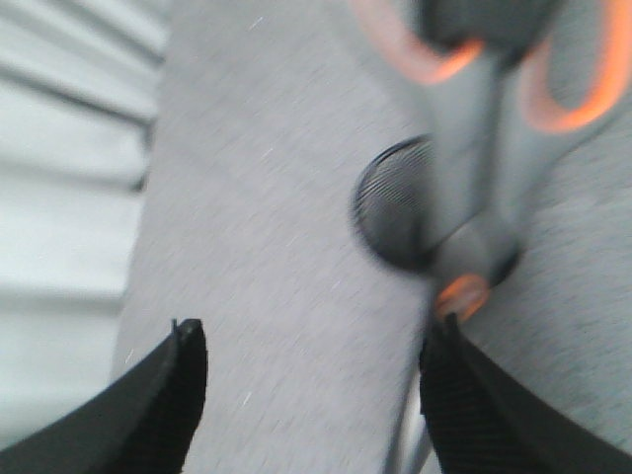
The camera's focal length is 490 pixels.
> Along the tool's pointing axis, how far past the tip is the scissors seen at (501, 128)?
~4.2 inches
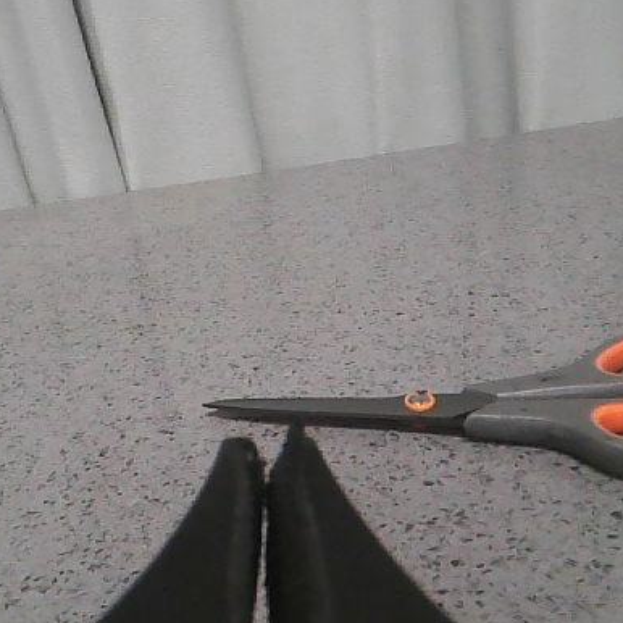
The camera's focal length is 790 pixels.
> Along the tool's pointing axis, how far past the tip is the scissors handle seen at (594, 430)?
~4.5 inches
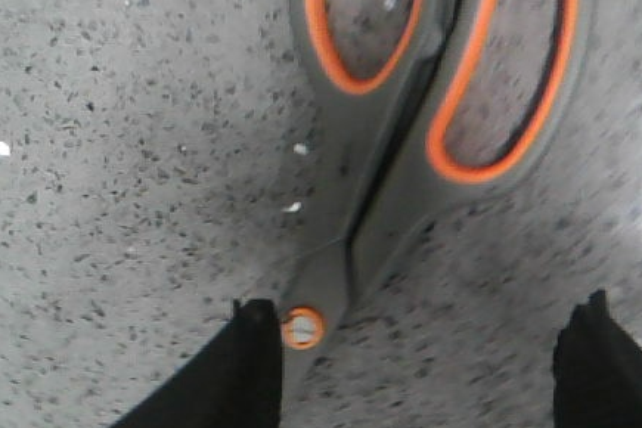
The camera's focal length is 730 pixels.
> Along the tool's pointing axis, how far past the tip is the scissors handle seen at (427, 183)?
~2.6 inches
